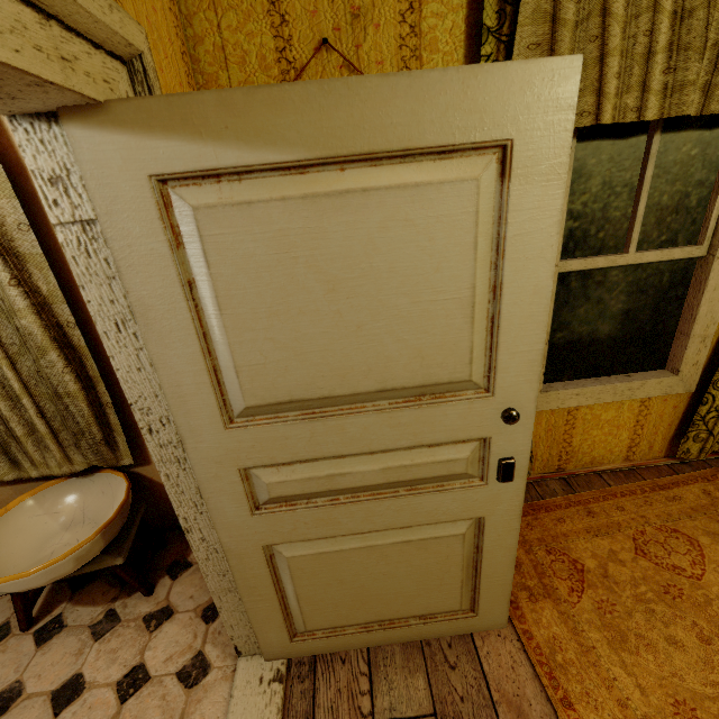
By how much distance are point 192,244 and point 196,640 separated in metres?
1.91

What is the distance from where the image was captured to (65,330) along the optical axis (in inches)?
66.3

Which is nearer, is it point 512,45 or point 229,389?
point 229,389

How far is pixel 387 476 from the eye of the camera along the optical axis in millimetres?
1221

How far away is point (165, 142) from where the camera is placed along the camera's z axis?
779 mm

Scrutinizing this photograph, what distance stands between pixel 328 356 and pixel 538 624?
167 centimetres

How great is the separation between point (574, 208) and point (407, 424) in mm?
1516

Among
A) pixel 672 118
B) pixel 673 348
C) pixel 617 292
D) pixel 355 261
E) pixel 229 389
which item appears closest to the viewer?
pixel 355 261

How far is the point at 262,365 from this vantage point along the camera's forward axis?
1.02 meters

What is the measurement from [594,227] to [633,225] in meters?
0.19

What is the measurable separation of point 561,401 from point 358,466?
157 cm

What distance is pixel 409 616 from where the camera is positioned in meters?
1.56

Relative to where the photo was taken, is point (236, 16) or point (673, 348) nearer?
point (236, 16)

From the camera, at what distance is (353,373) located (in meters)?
1.05

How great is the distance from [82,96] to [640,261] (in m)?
2.38

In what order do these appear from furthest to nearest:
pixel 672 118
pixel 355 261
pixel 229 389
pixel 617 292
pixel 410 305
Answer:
pixel 617 292
pixel 672 118
pixel 229 389
pixel 410 305
pixel 355 261

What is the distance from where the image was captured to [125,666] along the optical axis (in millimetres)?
1684

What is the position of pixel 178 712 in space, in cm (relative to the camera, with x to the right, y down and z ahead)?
(-76, 149, 151)

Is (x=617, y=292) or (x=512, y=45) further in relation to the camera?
(x=617, y=292)

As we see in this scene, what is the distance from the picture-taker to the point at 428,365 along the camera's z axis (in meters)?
1.05

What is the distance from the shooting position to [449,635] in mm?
1644

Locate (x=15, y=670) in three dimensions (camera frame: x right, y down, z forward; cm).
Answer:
(-164, 148, 171)

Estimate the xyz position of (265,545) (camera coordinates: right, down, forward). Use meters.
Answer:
(-0.34, 0.68, 1.31)
